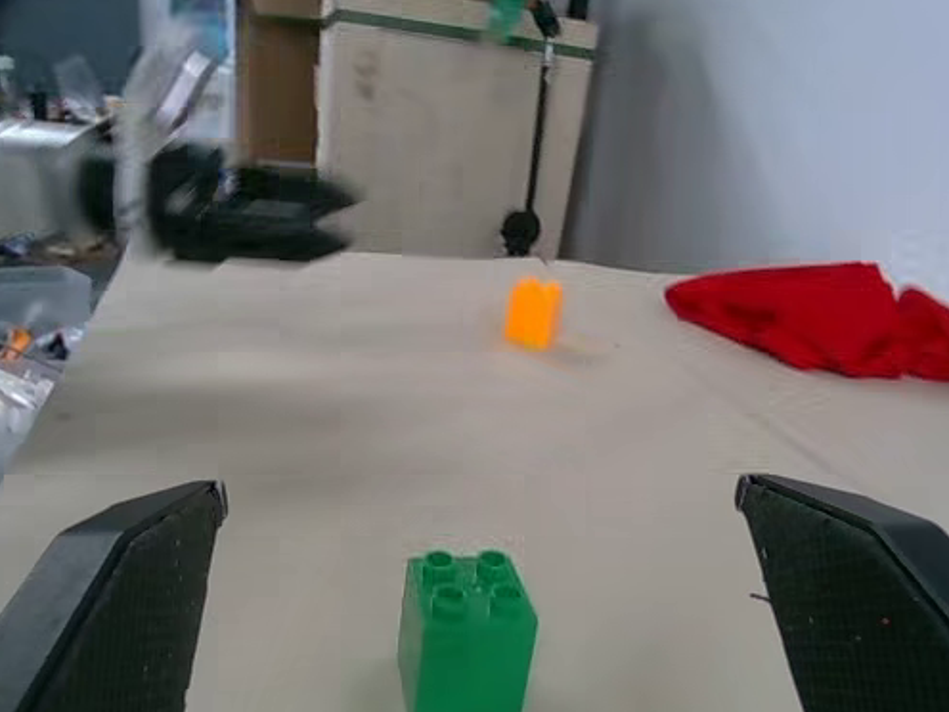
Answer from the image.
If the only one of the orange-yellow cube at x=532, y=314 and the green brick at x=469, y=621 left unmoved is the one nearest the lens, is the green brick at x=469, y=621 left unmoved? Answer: yes
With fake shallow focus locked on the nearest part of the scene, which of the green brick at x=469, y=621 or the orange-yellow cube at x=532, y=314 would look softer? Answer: the orange-yellow cube
